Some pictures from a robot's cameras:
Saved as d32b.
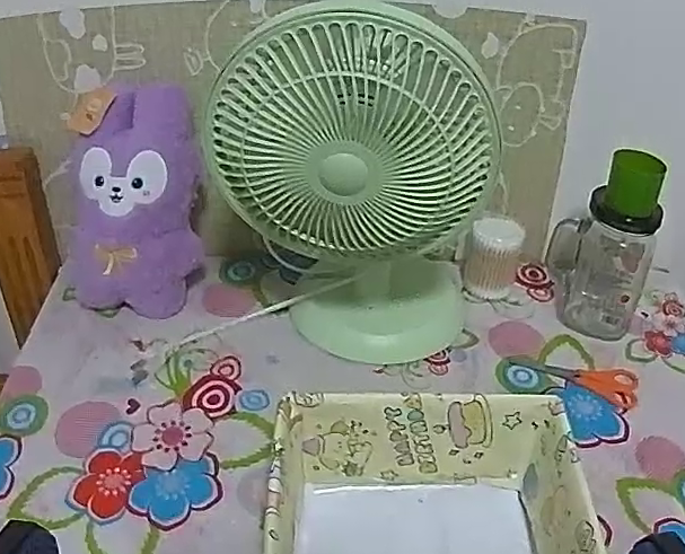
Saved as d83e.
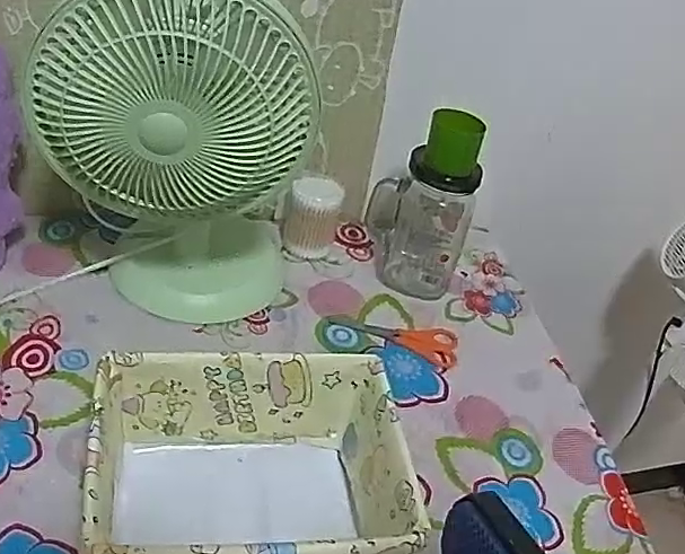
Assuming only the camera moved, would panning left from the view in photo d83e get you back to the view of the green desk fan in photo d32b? yes
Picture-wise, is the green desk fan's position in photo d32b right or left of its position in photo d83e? right
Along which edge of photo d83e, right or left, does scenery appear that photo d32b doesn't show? right
